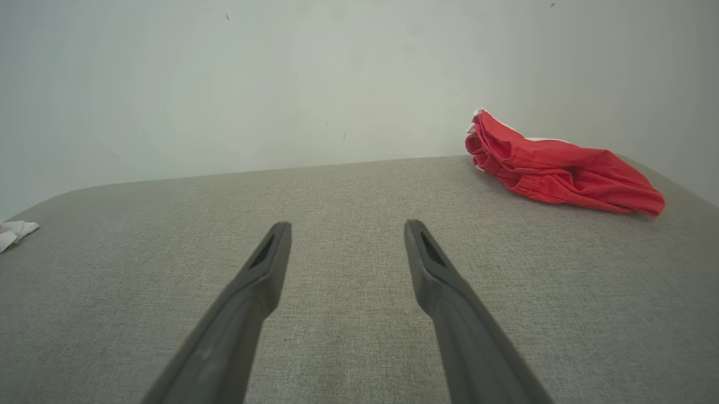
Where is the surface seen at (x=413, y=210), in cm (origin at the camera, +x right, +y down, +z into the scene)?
(5.5, 0.9, 29.2)

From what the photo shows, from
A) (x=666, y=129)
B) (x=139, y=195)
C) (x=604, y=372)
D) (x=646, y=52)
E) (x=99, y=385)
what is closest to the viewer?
(x=604, y=372)

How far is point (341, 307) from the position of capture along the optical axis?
20.4 cm

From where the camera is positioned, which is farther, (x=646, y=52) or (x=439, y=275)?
(x=646, y=52)

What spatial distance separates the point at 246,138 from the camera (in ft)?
1.926

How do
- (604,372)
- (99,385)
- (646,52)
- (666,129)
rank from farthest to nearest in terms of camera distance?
(666,129) > (646,52) > (99,385) > (604,372)

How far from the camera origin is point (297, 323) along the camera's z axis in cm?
19.7

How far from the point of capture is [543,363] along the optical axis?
15.9cm

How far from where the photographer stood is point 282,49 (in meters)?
0.500

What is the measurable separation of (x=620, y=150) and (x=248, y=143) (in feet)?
2.441

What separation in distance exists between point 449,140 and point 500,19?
21.4cm

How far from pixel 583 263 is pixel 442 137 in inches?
15.21

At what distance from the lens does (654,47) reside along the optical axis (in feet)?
1.480

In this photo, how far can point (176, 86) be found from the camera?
545 mm

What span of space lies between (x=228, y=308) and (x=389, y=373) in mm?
130

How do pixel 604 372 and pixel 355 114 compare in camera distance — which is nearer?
pixel 604 372

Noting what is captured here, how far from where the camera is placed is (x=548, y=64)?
0.481 m

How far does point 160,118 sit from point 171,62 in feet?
0.394

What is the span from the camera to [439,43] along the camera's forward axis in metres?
0.480

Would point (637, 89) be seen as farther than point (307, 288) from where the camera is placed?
Yes

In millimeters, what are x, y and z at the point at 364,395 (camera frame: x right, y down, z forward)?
(3, 107, 158)

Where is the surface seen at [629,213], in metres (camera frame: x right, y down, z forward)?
(0.253, 0.011, 0.261)

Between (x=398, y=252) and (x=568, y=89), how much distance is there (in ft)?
1.608
